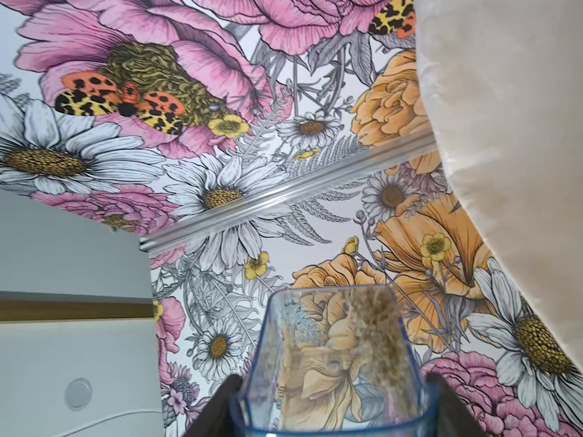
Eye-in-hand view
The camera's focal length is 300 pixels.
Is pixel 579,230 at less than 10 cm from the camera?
No

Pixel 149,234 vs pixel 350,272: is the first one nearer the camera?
No

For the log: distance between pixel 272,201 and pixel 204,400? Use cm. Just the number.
42.1

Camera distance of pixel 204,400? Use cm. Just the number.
67.0

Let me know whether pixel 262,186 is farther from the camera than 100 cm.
No

